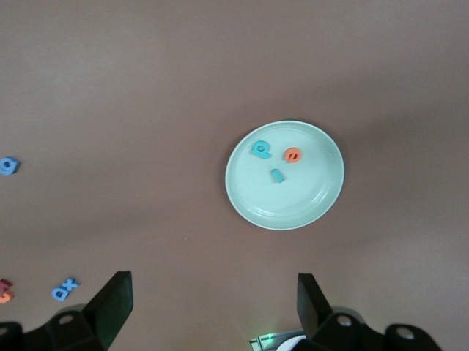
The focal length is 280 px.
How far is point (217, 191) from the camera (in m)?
0.508
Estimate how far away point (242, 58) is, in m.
0.425
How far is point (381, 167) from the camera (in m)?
0.497
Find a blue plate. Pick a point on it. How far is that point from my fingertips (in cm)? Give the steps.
Where the fingertips would meet: pixel (217, 279), depth ≈ 16.4 cm
Blue plate: pixel (281, 194), depth ≈ 50.8 cm
Forward = object depth − fingertip depth = 50.8 − 16.4 = 34.4 cm
Right of the fingertips ≈ 9.1 cm
Down from the fingertips ≈ -2.8 cm
Total distance = √(forward² + right² + down²) = √(34.4² + 9.1² + (-2.8)²) = 35.7 cm
